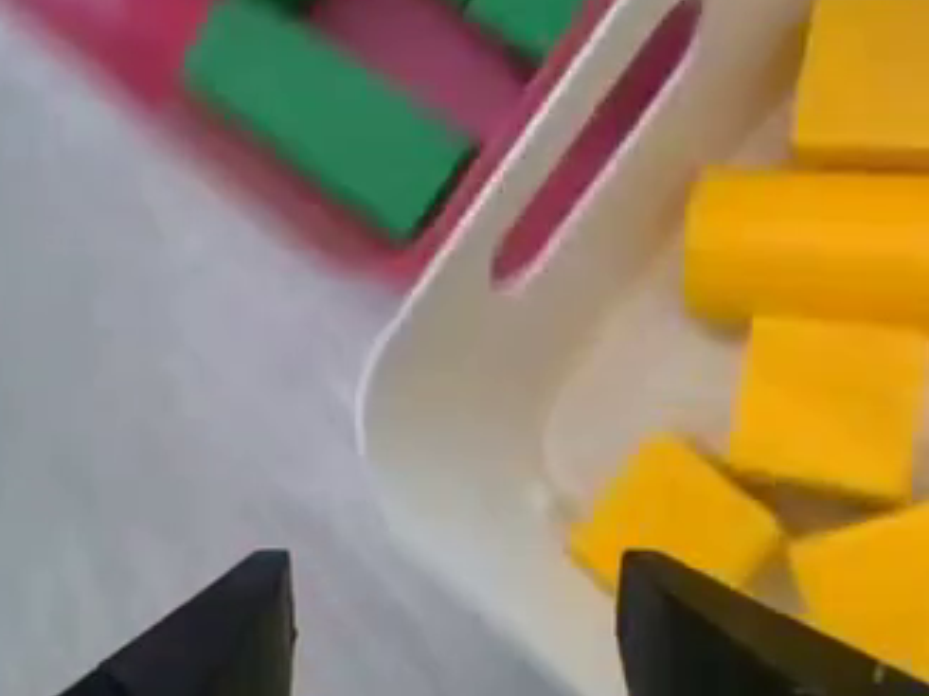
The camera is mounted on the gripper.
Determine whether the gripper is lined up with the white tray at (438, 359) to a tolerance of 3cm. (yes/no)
yes
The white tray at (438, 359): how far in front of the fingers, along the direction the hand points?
66mm
